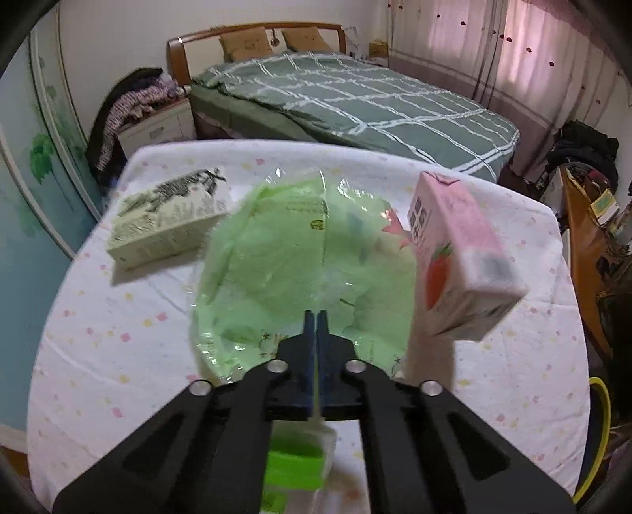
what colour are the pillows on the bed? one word brown
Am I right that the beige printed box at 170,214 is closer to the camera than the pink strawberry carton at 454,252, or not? no
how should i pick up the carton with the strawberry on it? grip its sides gently, don't squeeze
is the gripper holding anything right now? it doesn't look like it's holding anything, since its black fingers are closed together with nothing between them.
